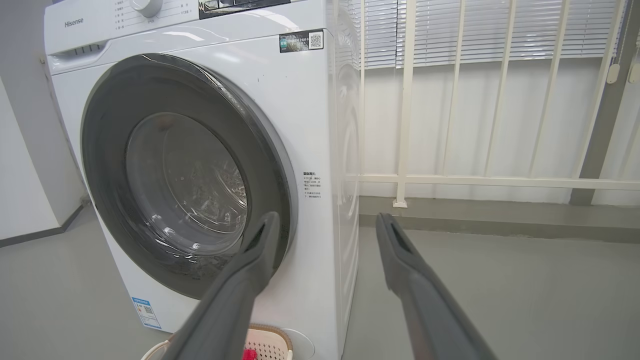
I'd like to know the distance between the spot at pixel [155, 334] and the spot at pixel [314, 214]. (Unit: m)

0.641 m.

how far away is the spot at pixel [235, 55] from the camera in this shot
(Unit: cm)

37.5 cm.

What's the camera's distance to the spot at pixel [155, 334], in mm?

679 mm.

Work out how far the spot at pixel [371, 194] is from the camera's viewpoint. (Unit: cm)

124.5 cm.

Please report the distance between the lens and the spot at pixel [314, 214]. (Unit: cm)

41.9 cm.

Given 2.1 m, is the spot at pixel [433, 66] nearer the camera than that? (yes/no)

Yes.

